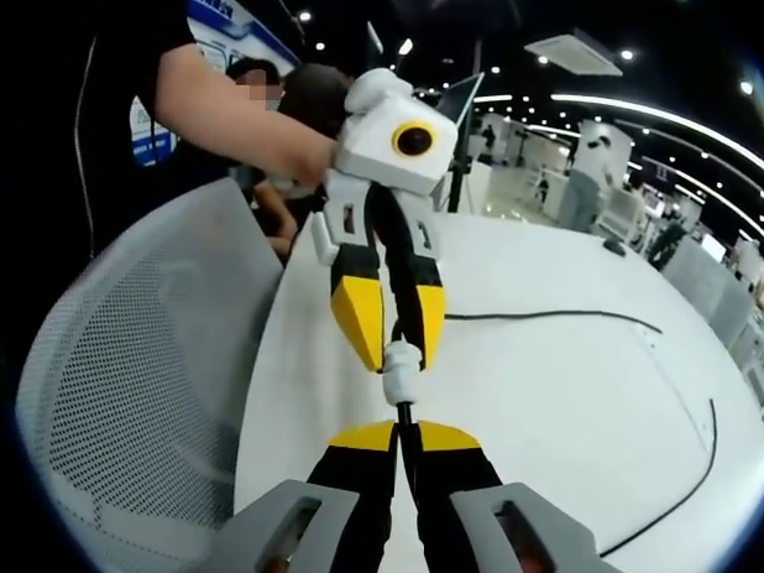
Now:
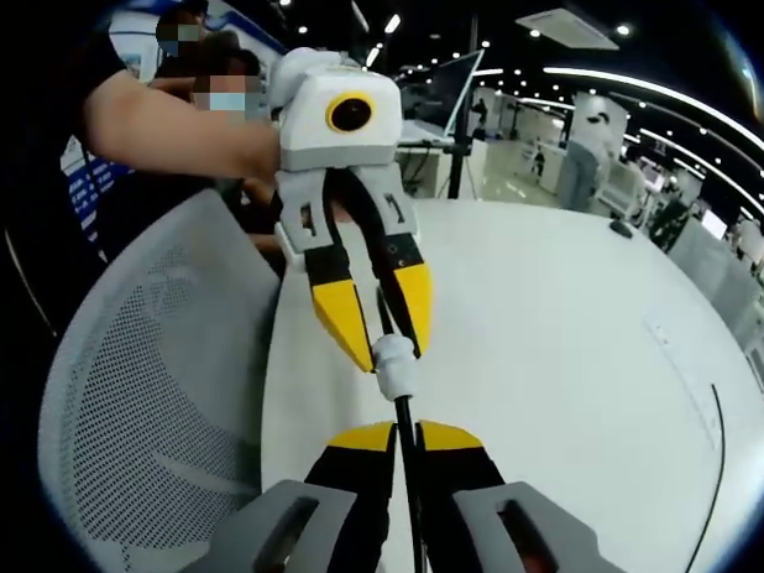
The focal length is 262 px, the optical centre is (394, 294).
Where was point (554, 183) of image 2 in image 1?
[556, 210]
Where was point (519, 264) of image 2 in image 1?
[511, 274]
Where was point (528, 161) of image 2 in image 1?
[532, 187]
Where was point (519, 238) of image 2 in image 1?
[513, 252]
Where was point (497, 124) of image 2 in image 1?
[504, 150]
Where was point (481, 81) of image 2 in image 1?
[490, 107]
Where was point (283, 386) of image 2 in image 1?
[275, 364]
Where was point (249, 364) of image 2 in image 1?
[244, 343]
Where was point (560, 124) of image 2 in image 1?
[566, 152]
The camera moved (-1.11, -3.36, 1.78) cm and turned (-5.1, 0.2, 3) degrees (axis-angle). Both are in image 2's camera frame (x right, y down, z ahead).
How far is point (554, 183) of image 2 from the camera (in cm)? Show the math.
Same point in image 1: (556, 210)
Lens distortion: too large to triangulate
Depth by eye ~ 325.7 cm
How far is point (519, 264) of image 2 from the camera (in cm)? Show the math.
Same point in image 1: (511, 274)
Lens distortion: too large to triangulate
Depth by eye ~ 40.5 cm
